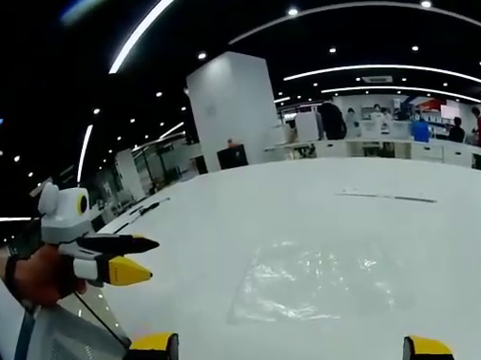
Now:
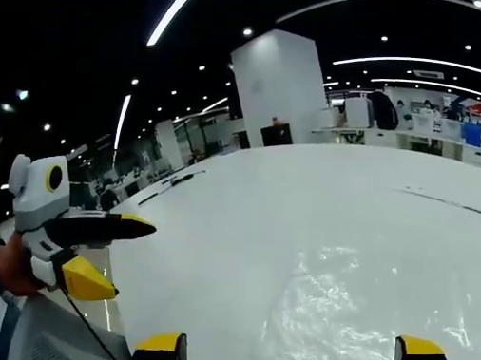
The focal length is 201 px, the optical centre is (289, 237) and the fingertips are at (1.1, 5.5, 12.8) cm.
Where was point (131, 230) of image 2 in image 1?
[140, 246]
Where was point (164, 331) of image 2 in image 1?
[156, 331]
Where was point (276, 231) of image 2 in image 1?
[239, 239]
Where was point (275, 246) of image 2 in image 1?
[240, 251]
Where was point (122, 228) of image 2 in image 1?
[133, 245]
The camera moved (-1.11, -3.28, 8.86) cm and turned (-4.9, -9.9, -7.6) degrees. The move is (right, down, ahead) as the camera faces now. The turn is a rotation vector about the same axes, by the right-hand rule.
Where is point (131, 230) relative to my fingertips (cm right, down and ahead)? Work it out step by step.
Same point in image 1: (140, 246)
Lens distortion: too large to triangulate
Depth by eye ≈ 17.9 cm
Right of the camera ≈ -18.3 cm
Down from the camera ≈ -0.8 cm
From the fingertips = (right, down, depth) - fingertips = (-18.3, -0.8, 17.9) - (1.1, 5.5, 12.8) = (-19.4, -6.3, 5.1) cm
If I closed now, would that point be between the fingertips? no
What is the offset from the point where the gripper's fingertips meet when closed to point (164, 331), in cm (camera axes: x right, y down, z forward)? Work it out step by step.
Same point in image 1: (156, 331)
Lens distortion: too large to triangulate
Depth by eye ≈ 19.3 cm
Right of the camera ≈ -15.5 cm
Down from the camera ≈ 11.7 cm
From the fingertips = (right, down, depth) - fingertips = (-15.5, 11.7, 19.3) - (1.1, 5.5, 12.8) = (-16.6, 6.2, 6.5) cm
If I closed now, would that point be between the fingertips? no
